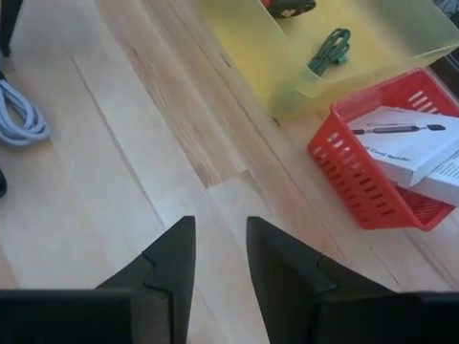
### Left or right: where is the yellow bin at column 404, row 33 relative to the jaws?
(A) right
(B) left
A

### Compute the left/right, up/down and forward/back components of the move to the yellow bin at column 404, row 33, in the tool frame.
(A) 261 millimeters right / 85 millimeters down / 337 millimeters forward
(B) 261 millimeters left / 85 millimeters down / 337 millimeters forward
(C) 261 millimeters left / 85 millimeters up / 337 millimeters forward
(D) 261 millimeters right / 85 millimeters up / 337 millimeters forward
D

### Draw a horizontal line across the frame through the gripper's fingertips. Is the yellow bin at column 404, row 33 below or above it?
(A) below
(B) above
B

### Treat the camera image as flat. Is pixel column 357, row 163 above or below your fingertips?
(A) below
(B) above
B

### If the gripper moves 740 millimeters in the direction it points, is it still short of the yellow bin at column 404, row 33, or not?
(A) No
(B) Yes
A

